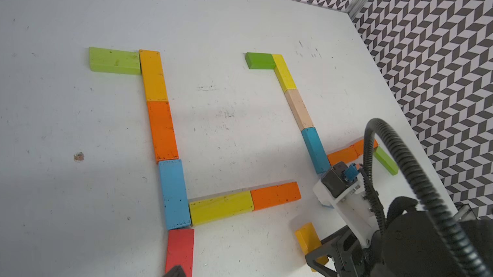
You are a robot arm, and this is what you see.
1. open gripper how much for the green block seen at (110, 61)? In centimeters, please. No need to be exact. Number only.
3
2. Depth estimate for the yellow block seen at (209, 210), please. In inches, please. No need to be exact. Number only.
12
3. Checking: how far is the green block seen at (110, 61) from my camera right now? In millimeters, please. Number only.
316
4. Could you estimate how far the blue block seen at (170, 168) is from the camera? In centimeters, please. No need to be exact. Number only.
30
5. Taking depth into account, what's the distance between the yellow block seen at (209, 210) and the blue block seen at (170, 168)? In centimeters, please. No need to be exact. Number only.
8
